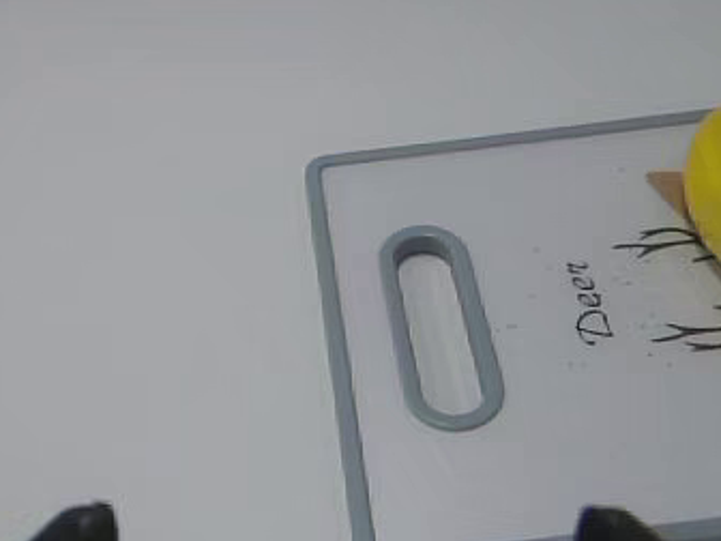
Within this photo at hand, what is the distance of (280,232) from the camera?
0.497 meters

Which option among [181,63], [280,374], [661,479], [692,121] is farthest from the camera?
[181,63]

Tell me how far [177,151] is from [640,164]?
23.0 cm

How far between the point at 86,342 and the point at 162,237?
0.224 ft

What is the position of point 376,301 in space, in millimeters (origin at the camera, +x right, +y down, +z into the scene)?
(7, 14, 459)

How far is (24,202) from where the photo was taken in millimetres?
519

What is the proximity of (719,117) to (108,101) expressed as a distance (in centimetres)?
31.2

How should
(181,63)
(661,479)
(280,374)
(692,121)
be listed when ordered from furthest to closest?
1. (181,63)
2. (692,121)
3. (280,374)
4. (661,479)

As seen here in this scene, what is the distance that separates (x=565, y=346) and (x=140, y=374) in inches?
7.03

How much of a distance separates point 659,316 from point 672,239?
0.154ft

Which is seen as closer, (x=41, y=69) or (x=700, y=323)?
(x=700, y=323)

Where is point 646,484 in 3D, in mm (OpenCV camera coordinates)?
(106, 79, 393)

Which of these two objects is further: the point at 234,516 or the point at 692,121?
the point at 692,121

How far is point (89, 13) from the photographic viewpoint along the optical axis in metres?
0.630

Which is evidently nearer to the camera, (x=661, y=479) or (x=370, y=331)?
(x=661, y=479)

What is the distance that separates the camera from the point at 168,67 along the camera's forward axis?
1.937ft

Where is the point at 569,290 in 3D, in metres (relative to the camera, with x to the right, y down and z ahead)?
(0.090, 0.009, 0.459)

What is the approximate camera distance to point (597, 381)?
42.6 centimetres

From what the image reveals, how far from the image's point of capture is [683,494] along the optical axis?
39.0cm

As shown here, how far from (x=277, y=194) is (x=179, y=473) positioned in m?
0.161

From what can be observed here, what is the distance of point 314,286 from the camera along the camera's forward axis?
473mm

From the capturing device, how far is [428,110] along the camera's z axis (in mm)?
553

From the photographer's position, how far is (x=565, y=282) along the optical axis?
1.515 feet
